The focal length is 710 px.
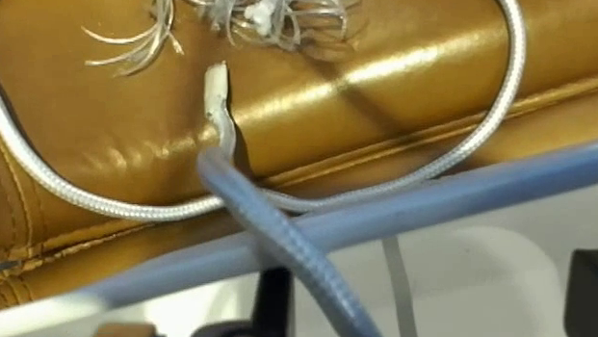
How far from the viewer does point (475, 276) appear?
0.958 ft

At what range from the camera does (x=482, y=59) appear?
0.296 m

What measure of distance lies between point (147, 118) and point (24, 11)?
0.230 ft

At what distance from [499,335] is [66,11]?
22.9 centimetres

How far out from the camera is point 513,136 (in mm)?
293

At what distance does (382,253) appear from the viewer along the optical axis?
0.294 meters

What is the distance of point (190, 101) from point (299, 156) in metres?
0.052

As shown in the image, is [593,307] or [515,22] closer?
[593,307]

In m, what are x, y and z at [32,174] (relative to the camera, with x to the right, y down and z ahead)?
(-0.109, 0.003, 0.292)

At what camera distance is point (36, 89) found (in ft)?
1.000

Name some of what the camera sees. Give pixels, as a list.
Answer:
- draped cord [325, 285]

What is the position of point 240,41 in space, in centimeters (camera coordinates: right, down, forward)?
(-2.5, -5.3, 30.4)

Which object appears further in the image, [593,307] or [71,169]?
[71,169]

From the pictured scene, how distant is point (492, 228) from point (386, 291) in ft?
0.168

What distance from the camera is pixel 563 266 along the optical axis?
0.290 metres

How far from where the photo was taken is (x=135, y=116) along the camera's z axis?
305 mm

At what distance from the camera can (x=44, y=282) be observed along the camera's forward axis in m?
0.297
